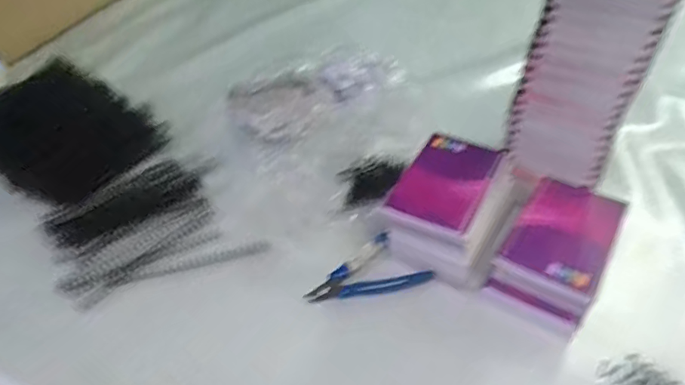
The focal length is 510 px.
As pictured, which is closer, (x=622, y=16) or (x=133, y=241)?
(x=622, y=16)

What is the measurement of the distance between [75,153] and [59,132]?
0.090m

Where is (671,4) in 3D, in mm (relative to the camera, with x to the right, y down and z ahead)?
(252, -143, 387)

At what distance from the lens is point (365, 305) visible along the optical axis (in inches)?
18.36

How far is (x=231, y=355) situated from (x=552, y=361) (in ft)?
0.910

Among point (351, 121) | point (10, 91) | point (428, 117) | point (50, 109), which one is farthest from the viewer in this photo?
point (428, 117)

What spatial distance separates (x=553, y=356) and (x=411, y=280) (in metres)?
0.136

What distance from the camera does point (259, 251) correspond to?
0.513 metres

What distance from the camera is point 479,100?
0.964 meters

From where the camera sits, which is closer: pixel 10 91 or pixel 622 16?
pixel 622 16

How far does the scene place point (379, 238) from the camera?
50.3 cm

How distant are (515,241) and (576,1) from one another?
0.663ft

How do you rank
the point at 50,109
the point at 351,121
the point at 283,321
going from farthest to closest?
the point at 50,109, the point at 351,121, the point at 283,321

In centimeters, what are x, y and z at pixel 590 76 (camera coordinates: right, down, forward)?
(21.5, -10.1, 43.9)

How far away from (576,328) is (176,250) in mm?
382

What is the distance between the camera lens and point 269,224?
1.721ft

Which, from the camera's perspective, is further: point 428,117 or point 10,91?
point 428,117

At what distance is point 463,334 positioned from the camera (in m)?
0.439

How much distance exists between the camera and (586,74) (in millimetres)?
439

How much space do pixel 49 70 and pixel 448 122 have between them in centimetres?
64.9

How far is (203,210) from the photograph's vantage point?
0.553 m

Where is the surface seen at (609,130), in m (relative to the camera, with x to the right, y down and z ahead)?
(0.246, -0.057, 0.465)

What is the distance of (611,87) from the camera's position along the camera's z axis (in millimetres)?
438
